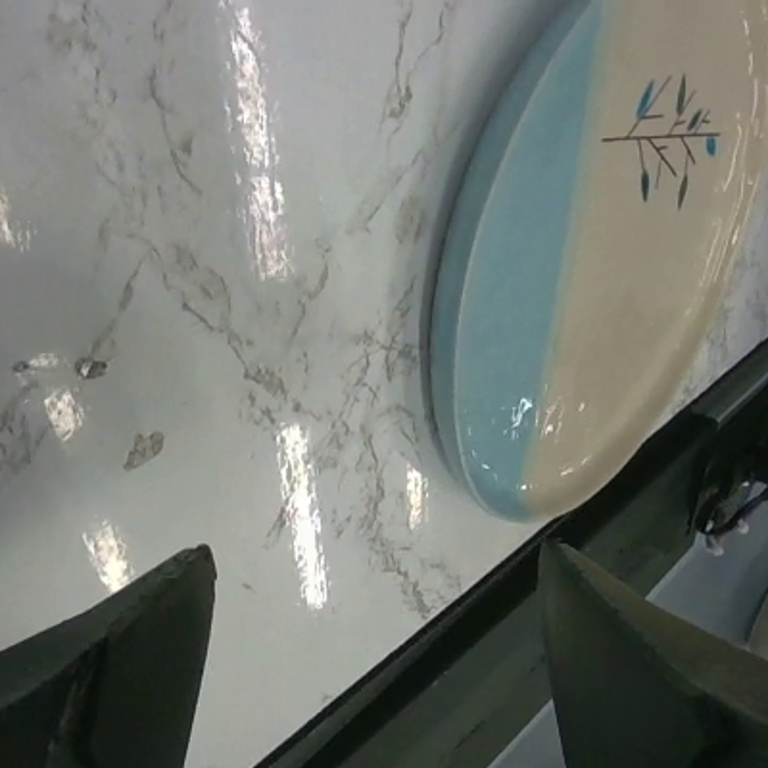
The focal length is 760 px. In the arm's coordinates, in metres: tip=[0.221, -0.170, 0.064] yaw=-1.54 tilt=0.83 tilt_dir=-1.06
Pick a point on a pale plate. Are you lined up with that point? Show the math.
Pale plate: at (601, 210)
Where the gripper would land if lowered vertically: (207, 453)
Error right in the image ≈ 0.163 m
Error up in the image ≈ 0.035 m
Image right, in the arm's axes = (cos(yaw), sin(yaw)) = (cos(-1.54), sin(-1.54)) = (0.031, -1.000)
Image up, in the arm's axes = (-sin(yaw), cos(yaw)) = (1.000, 0.031)
Move = error right × image right + error up × image up = 0.163 × (0.031, -1.000) + 0.035 × (1.000, 0.031) = (0.040, -0.162) m
Goal = tip + move = (0.221, -0.170) + (0.040, -0.162) = (0.261, -0.332) m
Distance to move = √(0.040² + (-0.162)²) = 0.167 m
Lined up (within 0.02 m)? 0.167 ≥ 0.02, so no
